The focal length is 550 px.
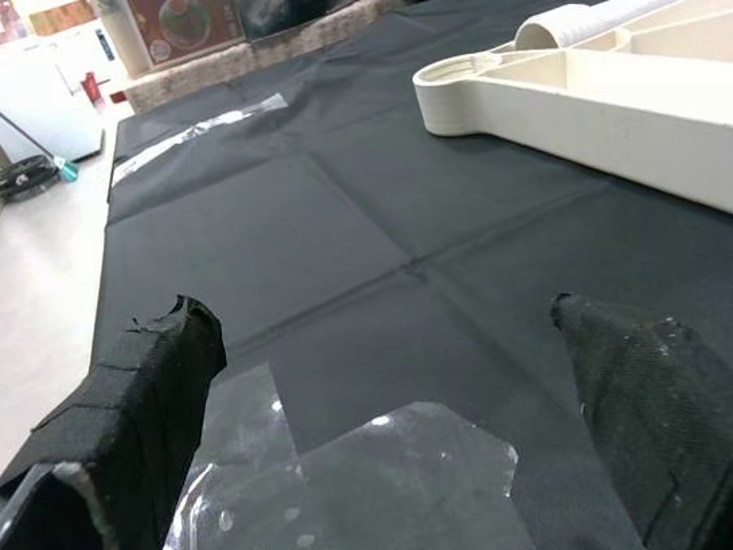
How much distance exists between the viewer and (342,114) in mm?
433

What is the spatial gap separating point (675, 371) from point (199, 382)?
7.2 cm

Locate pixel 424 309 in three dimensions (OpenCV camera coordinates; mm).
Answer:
(22, 13, 213)

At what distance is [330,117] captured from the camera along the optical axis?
434mm

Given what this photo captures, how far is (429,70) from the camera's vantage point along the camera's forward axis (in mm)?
349

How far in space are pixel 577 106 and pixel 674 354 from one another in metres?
0.21

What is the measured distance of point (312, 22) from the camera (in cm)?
100.4

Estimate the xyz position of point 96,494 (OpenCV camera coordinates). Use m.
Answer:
(-0.030, 0.024, 0.061)

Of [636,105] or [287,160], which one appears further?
[287,160]

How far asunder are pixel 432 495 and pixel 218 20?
1.01 metres

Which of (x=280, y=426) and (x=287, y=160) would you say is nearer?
(x=280, y=426)

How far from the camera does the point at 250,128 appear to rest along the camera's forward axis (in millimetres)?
461

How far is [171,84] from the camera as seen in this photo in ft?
3.10

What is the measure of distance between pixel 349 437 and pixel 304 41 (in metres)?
0.97

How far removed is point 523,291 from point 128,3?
3.192ft

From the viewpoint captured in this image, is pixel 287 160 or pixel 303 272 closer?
pixel 303 272

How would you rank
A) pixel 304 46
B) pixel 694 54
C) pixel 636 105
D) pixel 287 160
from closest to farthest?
pixel 636 105
pixel 694 54
pixel 287 160
pixel 304 46

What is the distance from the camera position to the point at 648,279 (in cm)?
19.2

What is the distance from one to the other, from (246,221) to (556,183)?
0.556 feet

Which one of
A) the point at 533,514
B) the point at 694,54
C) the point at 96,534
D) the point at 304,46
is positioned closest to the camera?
the point at 96,534

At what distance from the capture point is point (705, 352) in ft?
0.24

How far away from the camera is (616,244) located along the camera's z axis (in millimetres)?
212

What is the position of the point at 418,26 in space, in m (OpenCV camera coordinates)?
(0.058, -0.280, 0.611)
